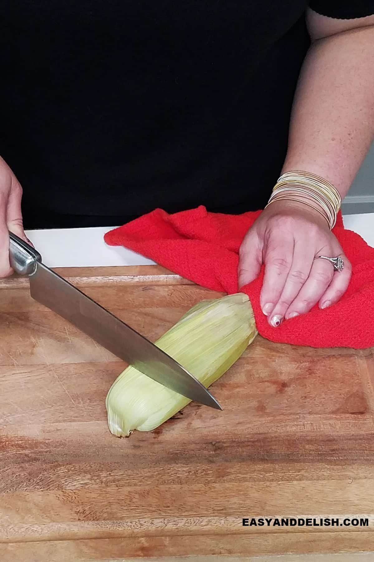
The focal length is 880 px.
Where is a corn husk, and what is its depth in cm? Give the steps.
Location: (193, 352)
Endpoints: (110, 428), (249, 303)
Size in pixels = sqrt((249 - 110)^2 + (428 - 303)^2) = 187 px
Physical size: about 17.3 cm
Distance from the camera = focal length * physical size / size in pixels = 880 * 17.3 / 187 = 81.4 cm
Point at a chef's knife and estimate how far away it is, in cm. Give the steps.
Location: (104, 325)
Endpoints: (9, 253), (220, 408)
Size in pixels = sqrt((220 - 9)^2 + (408 - 253)^2) = 262 px
Physical size: about 23.4 cm
Distance from the camera = focal length * physical size / size in pixels = 880 * 23.4 / 262 = 78.6 cm
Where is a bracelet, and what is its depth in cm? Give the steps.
Location: (309, 192)
Endpoints: (277, 181), (340, 205)
Size in pixels = sqrt((340 - 277)^2 + (205 - 181)^2) = 67 px
Physical size: about 6.8 cm
Distance from the camera = focal length * physical size / size in pixels = 880 * 6.8 / 67 = 89.3 cm
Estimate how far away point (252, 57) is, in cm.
87.8
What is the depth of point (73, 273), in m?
0.90
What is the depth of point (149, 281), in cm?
89.7
